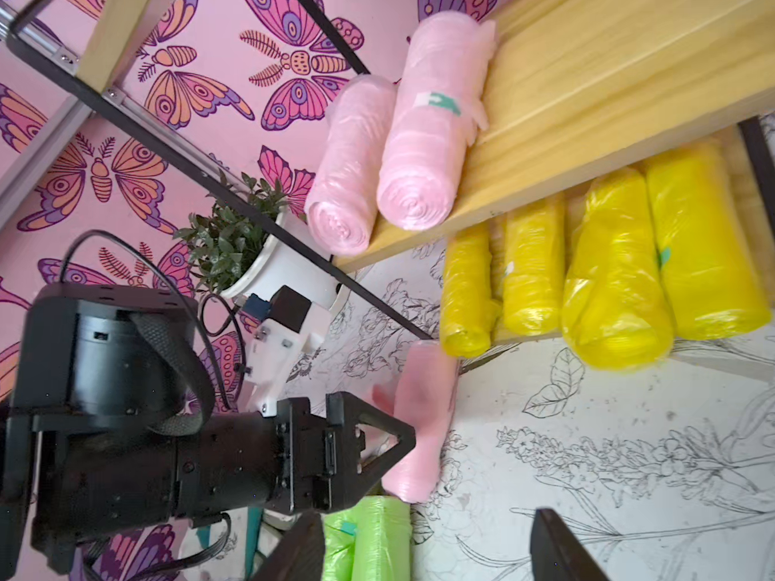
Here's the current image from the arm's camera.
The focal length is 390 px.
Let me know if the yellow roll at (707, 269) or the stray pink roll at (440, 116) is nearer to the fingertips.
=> closer: the stray pink roll
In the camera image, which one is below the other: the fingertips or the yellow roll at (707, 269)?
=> the fingertips
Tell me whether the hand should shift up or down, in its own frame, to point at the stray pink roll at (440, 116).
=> up
